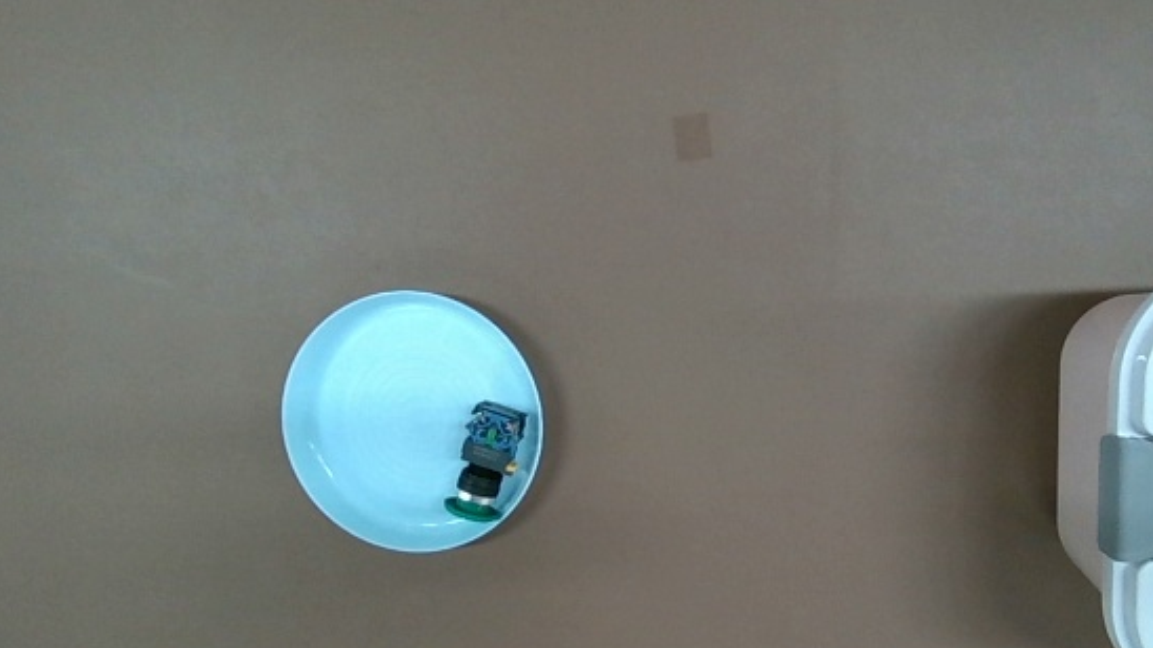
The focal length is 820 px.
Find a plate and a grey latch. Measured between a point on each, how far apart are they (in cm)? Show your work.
Plate: at (367, 411), depth ≈ 58.1 cm
Grey latch: at (1141, 499), depth ≈ 41.0 cm
Difference across the image ≈ 45.6 cm
Depth difference = 58.1 − 41.0 = 17.1 cm
Total distance = √(difference across the image² + depth difference²) = √(45.6² + 17.1²) = 48.7 cm
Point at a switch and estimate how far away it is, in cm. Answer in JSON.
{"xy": [489, 463], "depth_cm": 55.0}
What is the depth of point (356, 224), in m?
0.567
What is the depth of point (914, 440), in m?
0.564
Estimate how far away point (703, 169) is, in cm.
54.9
